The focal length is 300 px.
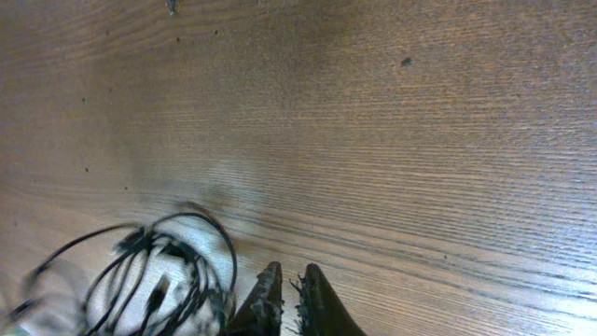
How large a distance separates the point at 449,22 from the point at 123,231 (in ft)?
1.24

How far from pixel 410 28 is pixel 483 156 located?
73mm

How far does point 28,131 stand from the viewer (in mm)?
419

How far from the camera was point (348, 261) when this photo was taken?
0.674ft

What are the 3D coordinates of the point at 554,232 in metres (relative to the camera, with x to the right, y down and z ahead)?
(0.123, 0.031, 0.142)

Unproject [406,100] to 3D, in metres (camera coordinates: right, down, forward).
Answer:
(0.058, -0.035, 0.160)

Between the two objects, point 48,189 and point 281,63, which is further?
point 48,189

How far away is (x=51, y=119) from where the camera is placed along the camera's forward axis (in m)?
0.37

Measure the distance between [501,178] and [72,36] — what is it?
0.39 meters

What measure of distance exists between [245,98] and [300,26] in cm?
6.2

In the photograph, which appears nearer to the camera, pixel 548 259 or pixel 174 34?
pixel 548 259

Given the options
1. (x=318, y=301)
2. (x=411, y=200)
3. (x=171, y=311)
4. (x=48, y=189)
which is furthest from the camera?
(x=48, y=189)

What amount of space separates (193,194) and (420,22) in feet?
0.71

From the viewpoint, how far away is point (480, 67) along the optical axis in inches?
5.50

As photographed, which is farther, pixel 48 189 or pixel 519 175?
pixel 48 189

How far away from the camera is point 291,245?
22.8cm

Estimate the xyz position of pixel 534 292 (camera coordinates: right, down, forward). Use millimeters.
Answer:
(121, 64, 153)

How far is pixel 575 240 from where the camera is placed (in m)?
0.14

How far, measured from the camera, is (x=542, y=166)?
0.452ft

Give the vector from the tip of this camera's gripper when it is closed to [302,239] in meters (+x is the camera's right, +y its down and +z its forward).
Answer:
(0.005, 0.018, 0.126)

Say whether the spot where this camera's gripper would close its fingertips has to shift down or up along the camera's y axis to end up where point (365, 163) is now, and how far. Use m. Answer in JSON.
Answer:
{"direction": "up", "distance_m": 0.037}

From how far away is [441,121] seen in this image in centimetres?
15.4

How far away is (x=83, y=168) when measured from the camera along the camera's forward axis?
0.36 metres

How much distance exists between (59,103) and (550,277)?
471mm

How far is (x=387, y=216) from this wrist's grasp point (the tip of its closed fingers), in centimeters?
10.4

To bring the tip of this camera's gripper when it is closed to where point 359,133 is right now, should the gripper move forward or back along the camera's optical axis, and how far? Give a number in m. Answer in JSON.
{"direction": "forward", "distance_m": 0.083}

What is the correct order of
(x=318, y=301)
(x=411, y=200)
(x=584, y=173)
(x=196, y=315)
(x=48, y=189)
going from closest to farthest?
(x=318, y=301)
(x=584, y=173)
(x=411, y=200)
(x=196, y=315)
(x=48, y=189)
